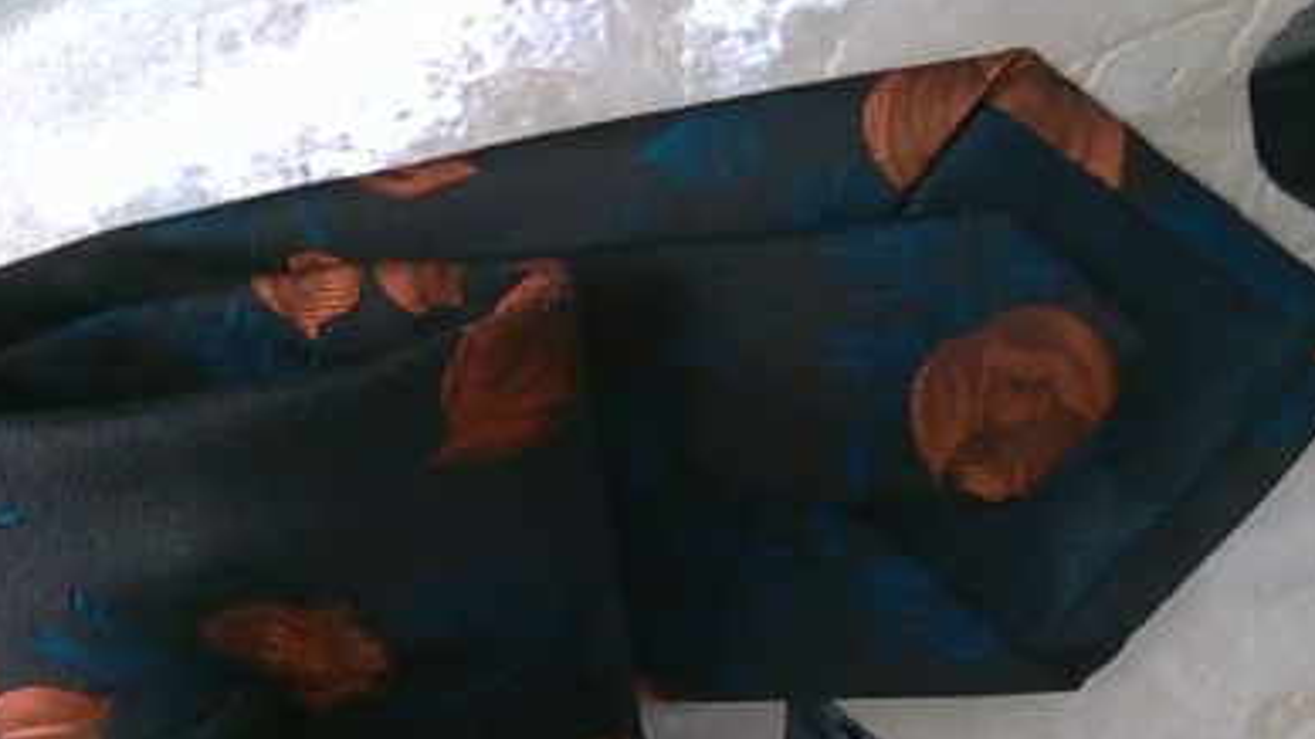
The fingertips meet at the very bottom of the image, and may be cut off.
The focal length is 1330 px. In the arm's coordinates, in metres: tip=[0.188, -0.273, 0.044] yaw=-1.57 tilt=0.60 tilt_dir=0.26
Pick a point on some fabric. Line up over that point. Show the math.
Fabric: pixel (872, 384)
Spot straight below the gripper: (525, 730)
Error right in the image ~ 0.037 m
Error up in the image ~ 0.038 m
Image right, in the arm's axes = (cos(yaw), sin(yaw)) = (cos(-1.57), sin(-1.57)) = (0.001, -1.000)
Image up, in the arm's axes = (-sin(yaw), cos(yaw)) = (1.000, 0.001)
Move = error right * image right + error up * image up = 0.037 * (0.001, -1.000) + 0.038 * (1.000, 0.001) = (0.038, -0.037) m
Target = tip + move = (0.188, -0.273) + (0.038, -0.037) = (0.226, -0.310) m
Length of the move = sqrt(0.038**2 + (-0.037)**2) = 0.053 m
Lined up to begin with (within 0.02 m)? 0.053 >= 0.02, so no
